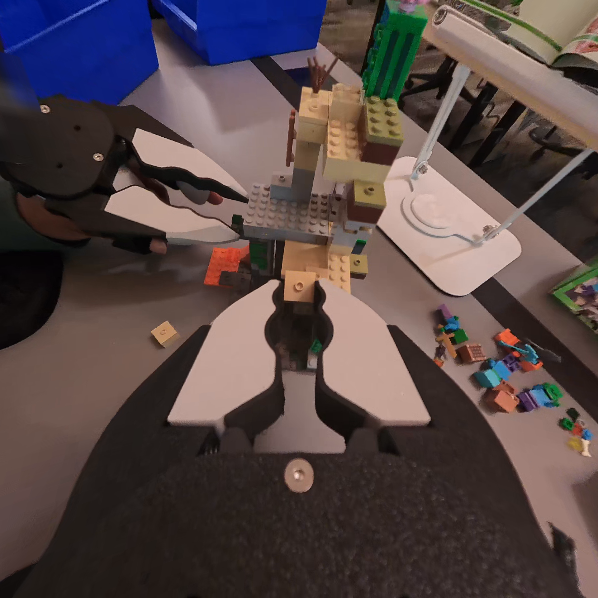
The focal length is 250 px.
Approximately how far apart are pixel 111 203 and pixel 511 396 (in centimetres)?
36.9

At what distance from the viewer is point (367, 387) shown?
0.234 ft

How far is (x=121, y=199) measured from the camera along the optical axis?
0.178m

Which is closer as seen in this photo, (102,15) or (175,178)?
(175,178)

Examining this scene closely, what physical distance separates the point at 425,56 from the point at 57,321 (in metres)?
3.538

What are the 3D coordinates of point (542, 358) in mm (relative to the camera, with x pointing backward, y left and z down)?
(-272, -265, 65)

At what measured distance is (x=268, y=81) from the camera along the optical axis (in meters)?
0.480

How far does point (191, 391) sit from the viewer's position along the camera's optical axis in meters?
0.070

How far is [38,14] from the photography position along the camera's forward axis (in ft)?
1.378

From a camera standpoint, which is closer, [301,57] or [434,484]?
[434,484]

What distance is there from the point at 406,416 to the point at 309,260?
0.141 meters

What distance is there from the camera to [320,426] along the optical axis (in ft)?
0.713

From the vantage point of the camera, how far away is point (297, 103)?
0.456 meters

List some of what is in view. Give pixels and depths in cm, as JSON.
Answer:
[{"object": "tan studded ledge", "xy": [336, 268], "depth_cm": 17.7}, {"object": "white flat-based stand", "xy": [449, 233], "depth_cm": 33.4}]

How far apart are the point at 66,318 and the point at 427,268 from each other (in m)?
0.386

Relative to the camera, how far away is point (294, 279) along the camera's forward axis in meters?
0.133

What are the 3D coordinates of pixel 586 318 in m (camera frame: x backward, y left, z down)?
(-0.294, -0.338, 0.023)
